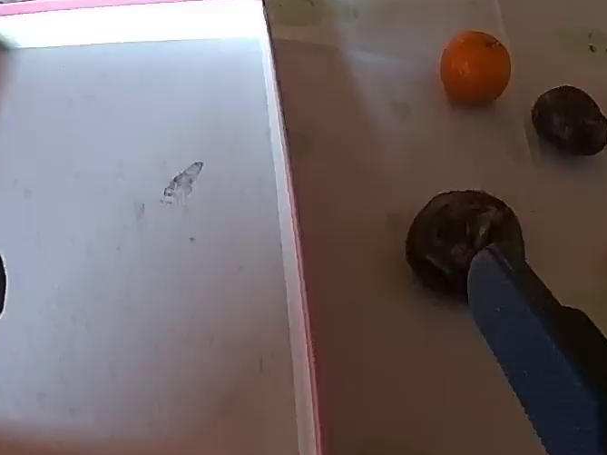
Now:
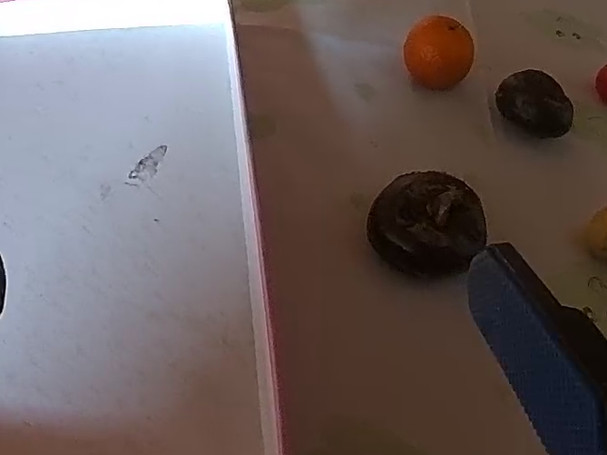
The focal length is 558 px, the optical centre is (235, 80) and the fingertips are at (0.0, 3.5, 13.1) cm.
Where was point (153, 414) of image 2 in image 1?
[186, 436]
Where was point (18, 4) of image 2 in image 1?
[49, 15]
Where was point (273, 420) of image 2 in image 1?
[312, 440]
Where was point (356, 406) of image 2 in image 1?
[392, 428]
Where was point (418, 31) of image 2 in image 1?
[454, 47]
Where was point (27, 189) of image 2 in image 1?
[59, 206]
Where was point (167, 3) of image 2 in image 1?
[201, 16]
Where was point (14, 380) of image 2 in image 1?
[45, 400]
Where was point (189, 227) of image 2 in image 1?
[225, 247]
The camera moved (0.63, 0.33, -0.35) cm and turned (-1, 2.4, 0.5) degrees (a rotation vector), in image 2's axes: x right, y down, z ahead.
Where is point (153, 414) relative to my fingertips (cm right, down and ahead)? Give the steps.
In image 1: (186, 436)
Lens distortion: too large to triangulate
Depth ≈ 16.4 cm
Right of the camera ≈ -2.8 cm
Down from the camera ≈ 11.4 cm
Offset = (right, down, depth) - fingertips = (-2.8, 11.4, 16.4) - (0.0, 3.5, 13.1) = (-2.8, 7.9, 3.3) cm
Between the fingers? no
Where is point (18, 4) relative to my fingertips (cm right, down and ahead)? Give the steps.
In image 1: (49, 15)
Lens distortion: too large to triangulate
Depth ≈ 31.0 cm
Right of the camera ≈ -12.8 cm
Down from the camera ≈ -4.5 cm
Offset = (right, down, depth) - fingertips = (-12.8, -4.5, 31.0) - (0.0, 3.5, 13.1) = (-12.8, -8.0, 17.9) cm
Between the fingers? no
